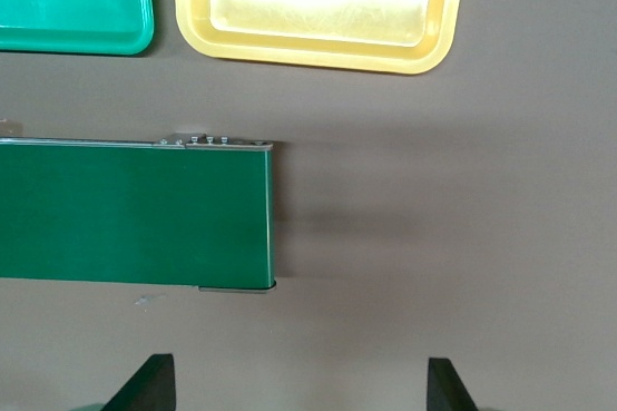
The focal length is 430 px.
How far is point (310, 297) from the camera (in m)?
0.543
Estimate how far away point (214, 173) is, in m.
0.421
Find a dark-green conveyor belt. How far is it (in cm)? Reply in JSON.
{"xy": [118, 209], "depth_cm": 43.7}
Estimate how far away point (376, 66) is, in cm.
42.2
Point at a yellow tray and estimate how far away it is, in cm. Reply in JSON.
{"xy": [320, 9], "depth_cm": 42.7}
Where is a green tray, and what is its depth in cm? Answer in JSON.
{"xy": [52, 9], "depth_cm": 43.5}
